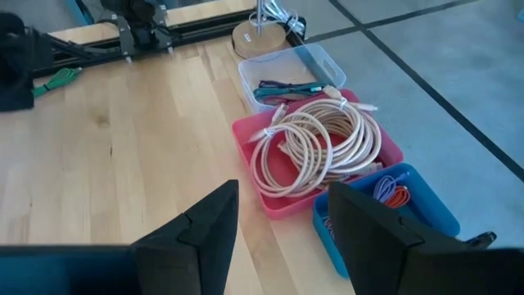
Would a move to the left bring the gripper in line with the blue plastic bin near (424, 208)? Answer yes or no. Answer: no
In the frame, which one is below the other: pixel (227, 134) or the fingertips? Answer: the fingertips
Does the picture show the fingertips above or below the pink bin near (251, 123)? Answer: below
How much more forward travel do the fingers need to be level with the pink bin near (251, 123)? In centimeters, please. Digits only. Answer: 38.3
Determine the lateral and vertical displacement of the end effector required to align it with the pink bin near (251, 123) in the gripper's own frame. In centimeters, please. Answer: 2.7 left; 7.9 down
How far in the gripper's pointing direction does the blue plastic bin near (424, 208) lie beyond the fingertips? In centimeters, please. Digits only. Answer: 27.0
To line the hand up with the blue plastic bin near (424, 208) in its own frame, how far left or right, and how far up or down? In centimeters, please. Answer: 25.6 right; 19.0 down
